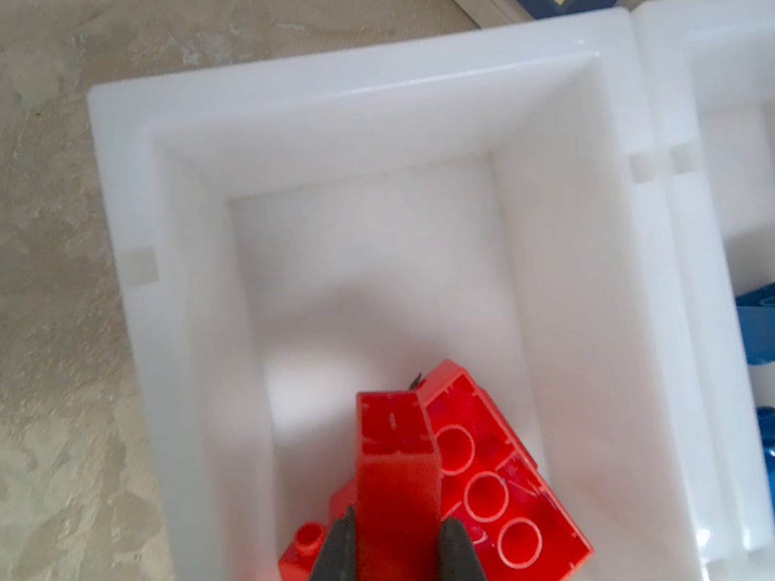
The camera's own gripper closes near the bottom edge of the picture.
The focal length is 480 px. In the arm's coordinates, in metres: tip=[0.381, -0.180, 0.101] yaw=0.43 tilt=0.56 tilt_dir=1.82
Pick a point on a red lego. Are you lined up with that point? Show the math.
Red lego: at (400, 454)
Spot straight below the gripper: (401, 554)
Gap right in the picture ≈ -0.002 m
Gap up in the picture ≈ 0.020 m
Picture right, in the arm's axes = (cos(yaw), sin(yaw)) = (cos(0.43), sin(0.43)) = (0.909, 0.417)
Picture up, in the arm's axes = (-sin(yaw), cos(yaw)) = (-0.417, 0.909)
Move = gap right * picture right + gap up * picture up = -0.002 * (0.909, 0.417) + 0.020 * (-0.417, 0.909) = (-0.010, 0.017) m
New position = tip + move = (0.381, -0.180) + (-0.010, 0.017) = (0.371, -0.163) m
Distance to move = sqrt((-0.010)^2 + 0.017^2) = 0.01972 m
Lined up (within 0.02 m)? 0.01972 < 0.02, so yes
